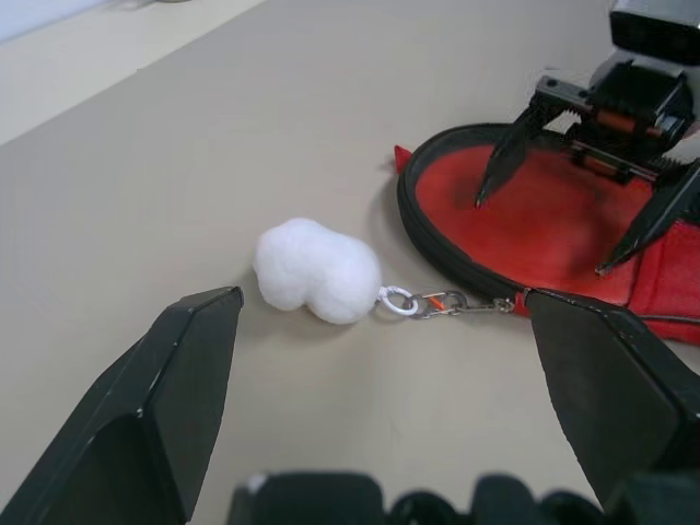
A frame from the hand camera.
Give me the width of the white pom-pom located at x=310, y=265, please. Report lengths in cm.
3.7cm.
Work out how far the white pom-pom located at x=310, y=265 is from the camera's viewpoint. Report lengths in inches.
7.6in.
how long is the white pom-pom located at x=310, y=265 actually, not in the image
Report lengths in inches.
2.3in.
